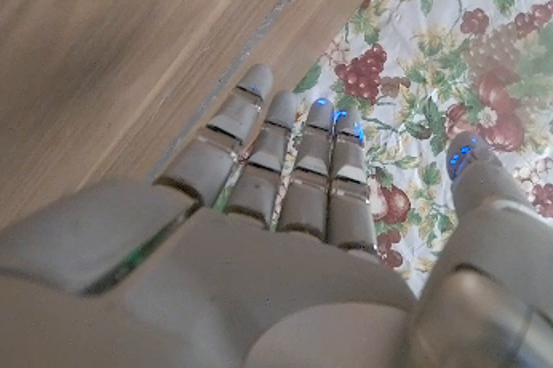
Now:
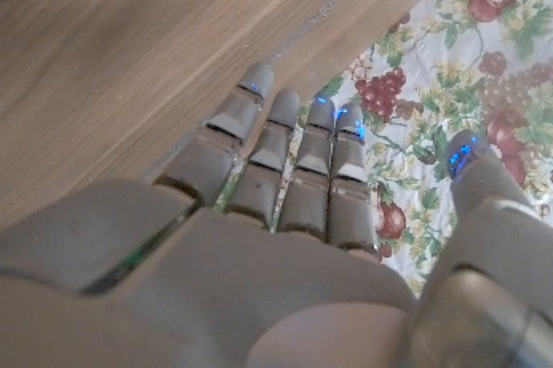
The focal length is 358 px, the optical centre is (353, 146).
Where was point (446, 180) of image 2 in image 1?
[444, 156]
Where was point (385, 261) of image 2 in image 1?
[395, 247]
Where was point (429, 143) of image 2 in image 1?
[421, 117]
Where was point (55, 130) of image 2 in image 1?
out of view
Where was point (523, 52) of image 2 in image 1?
[503, 4]
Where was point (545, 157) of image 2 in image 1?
[542, 110]
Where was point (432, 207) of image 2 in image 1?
[434, 182]
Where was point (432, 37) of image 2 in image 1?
[407, 5]
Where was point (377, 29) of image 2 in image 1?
[349, 7]
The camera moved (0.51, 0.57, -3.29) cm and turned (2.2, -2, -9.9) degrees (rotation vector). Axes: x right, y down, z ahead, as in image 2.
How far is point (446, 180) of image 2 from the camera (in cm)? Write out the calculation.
Same point in image 1: (444, 156)
Lens distortion: small
Without the rotation = (444, 156) rotated by (-2.2, 2, 9.9) degrees = (453, 187)
Parallax in x = 453 - 446 = 7 px, too small to triangulate
Depth ≈ 61.9 cm
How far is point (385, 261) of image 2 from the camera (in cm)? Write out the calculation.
Same point in image 1: (395, 247)
Lens distortion: small, but non-square pixels can throw off triangulation
Depth ≈ 63.4 cm
